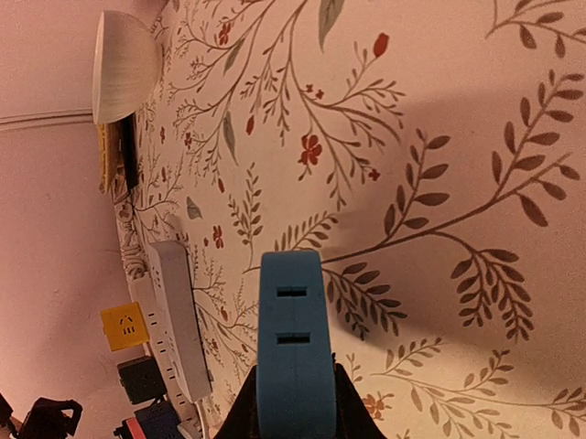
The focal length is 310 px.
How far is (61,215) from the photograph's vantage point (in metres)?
0.639

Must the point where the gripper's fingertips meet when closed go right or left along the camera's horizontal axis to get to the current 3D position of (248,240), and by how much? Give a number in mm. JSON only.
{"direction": "left", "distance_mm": 27}

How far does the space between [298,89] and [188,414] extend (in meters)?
0.447

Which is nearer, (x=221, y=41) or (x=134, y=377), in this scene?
(x=221, y=41)

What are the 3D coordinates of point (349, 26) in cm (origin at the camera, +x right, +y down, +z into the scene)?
(2.0, -7.0, 9.8)

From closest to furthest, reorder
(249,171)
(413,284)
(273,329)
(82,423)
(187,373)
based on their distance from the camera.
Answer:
(273,329) < (413,284) < (249,171) < (187,373) < (82,423)

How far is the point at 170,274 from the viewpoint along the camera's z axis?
0.254 metres

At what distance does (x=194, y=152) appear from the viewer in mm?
220

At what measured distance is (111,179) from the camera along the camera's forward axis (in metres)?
0.403

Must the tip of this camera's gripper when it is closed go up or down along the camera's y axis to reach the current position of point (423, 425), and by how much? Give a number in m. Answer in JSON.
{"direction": "down", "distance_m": 0.029}

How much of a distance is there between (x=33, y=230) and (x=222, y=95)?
2.430ft

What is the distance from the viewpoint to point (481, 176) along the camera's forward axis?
0.074m

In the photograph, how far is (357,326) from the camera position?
11.9 cm

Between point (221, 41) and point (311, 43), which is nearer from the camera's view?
point (311, 43)

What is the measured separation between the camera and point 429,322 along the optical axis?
9.3 cm

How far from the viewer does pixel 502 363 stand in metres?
0.073

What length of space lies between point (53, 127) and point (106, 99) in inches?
23.86

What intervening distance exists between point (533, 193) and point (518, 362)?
49 millimetres

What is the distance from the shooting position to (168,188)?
285 mm

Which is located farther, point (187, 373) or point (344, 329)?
point (187, 373)

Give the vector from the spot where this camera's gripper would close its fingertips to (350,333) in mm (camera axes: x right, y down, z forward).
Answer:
(22, -4, 29)

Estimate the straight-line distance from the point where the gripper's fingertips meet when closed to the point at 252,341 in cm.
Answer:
10.8

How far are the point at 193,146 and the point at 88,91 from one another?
0.523 m

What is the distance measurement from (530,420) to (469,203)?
0.073 m

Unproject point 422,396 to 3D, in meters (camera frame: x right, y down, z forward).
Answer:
(0.048, 0.067, 0.097)

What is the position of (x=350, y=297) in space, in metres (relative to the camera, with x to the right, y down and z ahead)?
(0.022, 0.032, 0.120)

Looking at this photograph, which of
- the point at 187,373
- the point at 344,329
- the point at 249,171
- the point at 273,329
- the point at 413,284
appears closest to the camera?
the point at 273,329
